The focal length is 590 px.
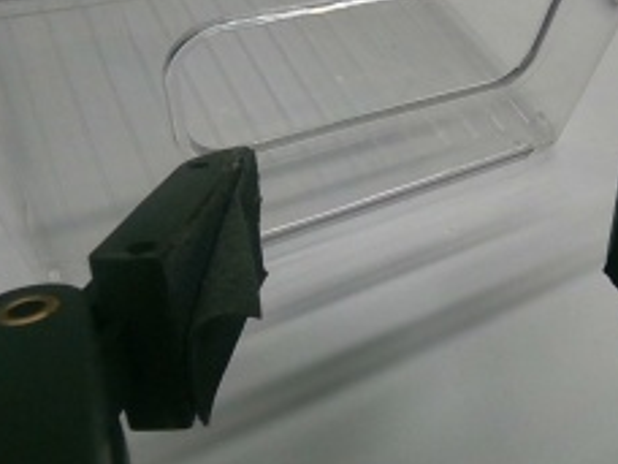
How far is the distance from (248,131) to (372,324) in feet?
0.227

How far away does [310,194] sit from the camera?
0.163 m

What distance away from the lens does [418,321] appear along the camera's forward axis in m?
0.144

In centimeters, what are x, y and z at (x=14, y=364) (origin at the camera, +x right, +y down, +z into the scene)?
(-3.1, 1.4, 6.8)

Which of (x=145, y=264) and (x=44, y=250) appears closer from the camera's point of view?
(x=145, y=264)

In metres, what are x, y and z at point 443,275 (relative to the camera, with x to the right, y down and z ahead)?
(0.036, 0.011, 0.152)

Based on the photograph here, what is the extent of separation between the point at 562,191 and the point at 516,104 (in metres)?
0.035

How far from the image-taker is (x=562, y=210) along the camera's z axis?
0.166 meters

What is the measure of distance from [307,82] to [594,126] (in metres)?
0.098

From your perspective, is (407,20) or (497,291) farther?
(407,20)

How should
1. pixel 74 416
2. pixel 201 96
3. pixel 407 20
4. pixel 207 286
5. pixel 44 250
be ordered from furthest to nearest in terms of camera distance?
pixel 407 20 → pixel 201 96 → pixel 44 250 → pixel 207 286 → pixel 74 416

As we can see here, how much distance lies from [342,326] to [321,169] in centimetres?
4.9

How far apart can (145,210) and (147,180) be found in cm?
3.5

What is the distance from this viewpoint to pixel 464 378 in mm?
136

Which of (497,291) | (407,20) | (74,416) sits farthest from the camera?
(407,20)

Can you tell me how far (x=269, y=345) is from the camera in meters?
0.139

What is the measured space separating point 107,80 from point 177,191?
0.021m

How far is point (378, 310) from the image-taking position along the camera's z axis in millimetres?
145

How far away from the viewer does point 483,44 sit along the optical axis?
203 mm

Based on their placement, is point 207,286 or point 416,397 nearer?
point 207,286

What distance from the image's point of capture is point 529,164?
176 millimetres

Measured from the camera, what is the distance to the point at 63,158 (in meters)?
0.107

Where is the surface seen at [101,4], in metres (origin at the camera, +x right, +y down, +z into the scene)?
(-0.027, -0.031, 0.084)
